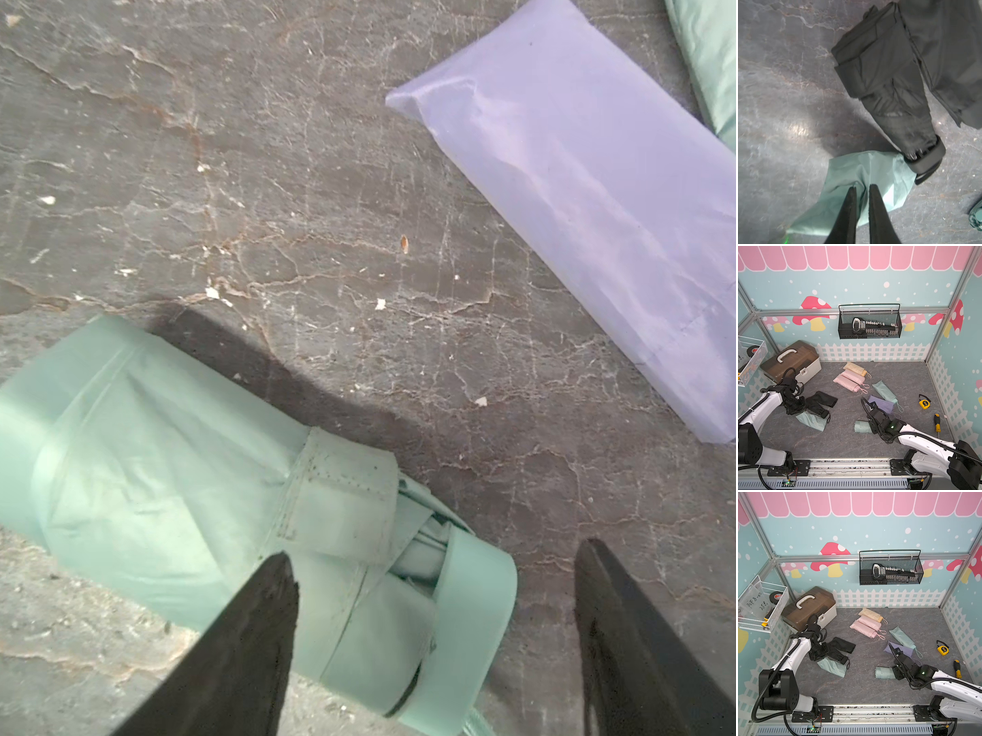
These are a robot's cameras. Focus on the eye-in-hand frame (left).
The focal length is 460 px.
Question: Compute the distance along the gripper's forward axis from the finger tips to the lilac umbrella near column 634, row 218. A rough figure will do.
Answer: roughly 98 mm

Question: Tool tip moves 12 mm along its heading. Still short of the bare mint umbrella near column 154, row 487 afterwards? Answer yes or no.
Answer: yes

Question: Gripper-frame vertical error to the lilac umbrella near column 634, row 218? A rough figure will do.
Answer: 49 mm up

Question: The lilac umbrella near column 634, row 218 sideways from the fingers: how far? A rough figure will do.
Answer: 71 mm to the right

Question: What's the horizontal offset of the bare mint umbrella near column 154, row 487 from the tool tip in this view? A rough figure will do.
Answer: 74 mm to the left

